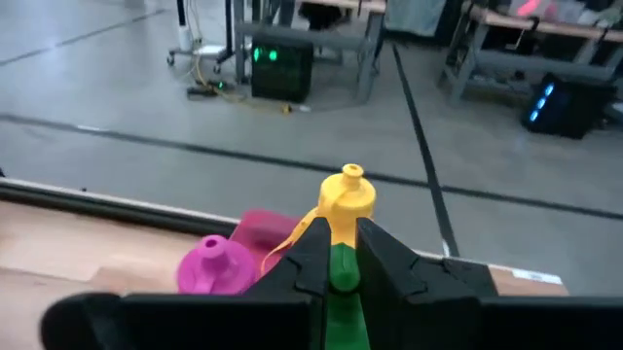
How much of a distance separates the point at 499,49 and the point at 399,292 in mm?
3643

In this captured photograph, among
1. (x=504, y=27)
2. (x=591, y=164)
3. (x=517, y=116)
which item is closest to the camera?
(x=591, y=164)

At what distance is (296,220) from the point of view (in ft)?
1.356

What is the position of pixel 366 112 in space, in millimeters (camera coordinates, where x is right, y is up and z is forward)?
(518, 603, 2966)

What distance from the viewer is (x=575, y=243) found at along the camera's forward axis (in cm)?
181.4

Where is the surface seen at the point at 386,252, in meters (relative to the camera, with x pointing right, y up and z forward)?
(0.018, -0.018, 0.076)

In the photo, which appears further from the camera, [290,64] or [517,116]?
[517,116]

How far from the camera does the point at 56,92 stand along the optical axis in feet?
8.550

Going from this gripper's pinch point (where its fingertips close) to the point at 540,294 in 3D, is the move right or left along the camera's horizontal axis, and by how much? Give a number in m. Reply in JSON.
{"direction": "right", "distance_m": 0.301}

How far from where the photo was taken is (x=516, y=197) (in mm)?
2111

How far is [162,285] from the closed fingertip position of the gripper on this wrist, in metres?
0.349

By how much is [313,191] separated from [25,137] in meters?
1.940

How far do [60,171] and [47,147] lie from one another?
32.8 cm

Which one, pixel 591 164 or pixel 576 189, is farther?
pixel 591 164

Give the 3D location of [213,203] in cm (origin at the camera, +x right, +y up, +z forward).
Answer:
(-53.8, -15.0, 174.4)

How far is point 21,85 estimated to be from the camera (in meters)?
2.648

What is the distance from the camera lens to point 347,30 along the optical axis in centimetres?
315.6

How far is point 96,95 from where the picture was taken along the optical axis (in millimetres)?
2639

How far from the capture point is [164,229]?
448 mm

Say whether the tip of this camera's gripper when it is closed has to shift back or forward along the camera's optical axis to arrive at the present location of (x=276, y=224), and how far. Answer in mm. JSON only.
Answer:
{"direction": "forward", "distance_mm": 293}

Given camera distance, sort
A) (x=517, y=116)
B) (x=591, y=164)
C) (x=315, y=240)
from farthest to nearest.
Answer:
(x=517, y=116)
(x=591, y=164)
(x=315, y=240)

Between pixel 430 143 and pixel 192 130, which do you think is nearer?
pixel 192 130

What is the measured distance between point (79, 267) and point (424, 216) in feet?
5.766

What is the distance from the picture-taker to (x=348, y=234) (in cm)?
26.9

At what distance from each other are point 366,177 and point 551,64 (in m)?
2.279

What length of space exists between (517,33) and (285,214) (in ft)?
9.234

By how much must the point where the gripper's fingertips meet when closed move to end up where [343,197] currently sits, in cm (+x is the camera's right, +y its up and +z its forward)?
(1.5, 0.1, 14.8)
